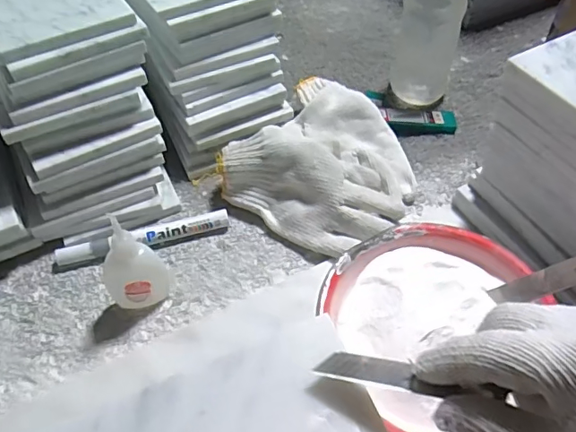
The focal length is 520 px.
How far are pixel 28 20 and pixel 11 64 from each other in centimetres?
4.4

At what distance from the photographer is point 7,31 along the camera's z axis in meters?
0.381

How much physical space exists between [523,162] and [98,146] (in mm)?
335

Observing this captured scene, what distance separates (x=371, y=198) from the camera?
44.0cm

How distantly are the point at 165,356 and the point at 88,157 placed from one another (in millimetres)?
170

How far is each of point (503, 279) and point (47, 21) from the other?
38.8cm

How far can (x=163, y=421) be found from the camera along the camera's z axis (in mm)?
279

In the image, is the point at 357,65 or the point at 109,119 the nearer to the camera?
the point at 109,119

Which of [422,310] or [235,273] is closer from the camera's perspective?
[422,310]

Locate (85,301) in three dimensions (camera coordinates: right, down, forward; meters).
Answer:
(-0.161, 0.068, 0.423)

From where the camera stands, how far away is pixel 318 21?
0.691 m

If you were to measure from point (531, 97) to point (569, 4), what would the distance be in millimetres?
124

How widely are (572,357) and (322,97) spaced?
0.363 m

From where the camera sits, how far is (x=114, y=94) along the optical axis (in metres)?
0.416

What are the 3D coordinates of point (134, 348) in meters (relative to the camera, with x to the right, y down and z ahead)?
(-0.115, 0.100, 0.397)

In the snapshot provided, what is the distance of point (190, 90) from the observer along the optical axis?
0.466 metres

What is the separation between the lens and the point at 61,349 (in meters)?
0.399

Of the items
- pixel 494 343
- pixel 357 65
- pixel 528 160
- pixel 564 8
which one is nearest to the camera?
pixel 494 343

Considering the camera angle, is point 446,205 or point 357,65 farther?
point 357,65

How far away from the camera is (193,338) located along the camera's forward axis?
39.2 cm

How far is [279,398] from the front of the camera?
285 millimetres

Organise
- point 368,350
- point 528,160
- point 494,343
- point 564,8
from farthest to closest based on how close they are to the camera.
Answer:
point 564,8 > point 528,160 > point 368,350 > point 494,343

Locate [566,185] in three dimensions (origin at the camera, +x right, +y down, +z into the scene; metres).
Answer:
(0.201, -0.022, 0.362)
